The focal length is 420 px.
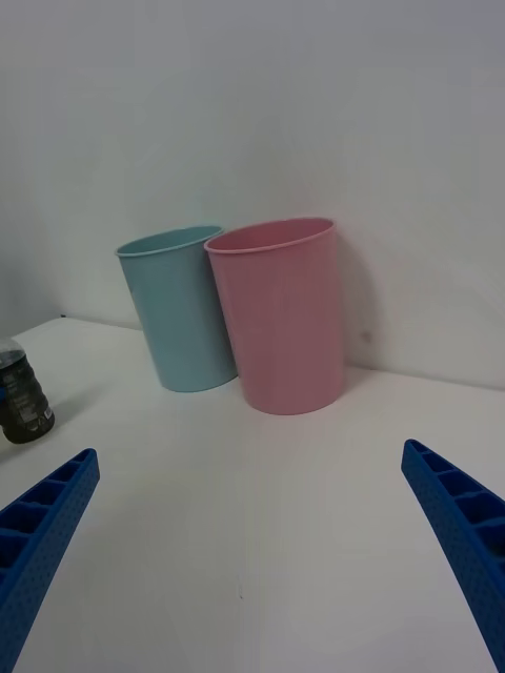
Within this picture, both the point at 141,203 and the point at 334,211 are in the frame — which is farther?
the point at 141,203

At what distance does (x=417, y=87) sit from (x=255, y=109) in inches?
8.11

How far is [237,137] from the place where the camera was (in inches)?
22.48

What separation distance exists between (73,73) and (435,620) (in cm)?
87.9

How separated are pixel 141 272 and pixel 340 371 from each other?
29.4 cm

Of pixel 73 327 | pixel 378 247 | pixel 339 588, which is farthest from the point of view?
pixel 73 327

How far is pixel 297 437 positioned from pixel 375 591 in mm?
203

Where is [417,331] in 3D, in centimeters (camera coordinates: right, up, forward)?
(22.1, 1.0, 54.0)

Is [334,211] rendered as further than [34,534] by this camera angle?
Yes

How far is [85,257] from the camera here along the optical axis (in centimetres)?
91.3

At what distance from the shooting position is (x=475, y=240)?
0.452m

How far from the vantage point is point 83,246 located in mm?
900

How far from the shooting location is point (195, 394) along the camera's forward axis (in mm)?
632

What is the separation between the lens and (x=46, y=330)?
3.298 ft

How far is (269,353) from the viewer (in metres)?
0.502

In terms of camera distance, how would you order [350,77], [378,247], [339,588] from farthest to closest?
1. [378,247]
2. [350,77]
3. [339,588]

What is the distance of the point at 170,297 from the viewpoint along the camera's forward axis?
1.842 feet

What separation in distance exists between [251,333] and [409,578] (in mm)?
291

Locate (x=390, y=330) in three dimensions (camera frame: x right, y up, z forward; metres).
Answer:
(0.194, 0.012, 0.563)

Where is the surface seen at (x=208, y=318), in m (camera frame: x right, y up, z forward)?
(-0.056, 0.031, 0.591)

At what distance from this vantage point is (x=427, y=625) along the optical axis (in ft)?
0.919

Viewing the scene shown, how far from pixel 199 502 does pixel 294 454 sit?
116mm

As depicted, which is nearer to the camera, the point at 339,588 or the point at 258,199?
the point at 339,588
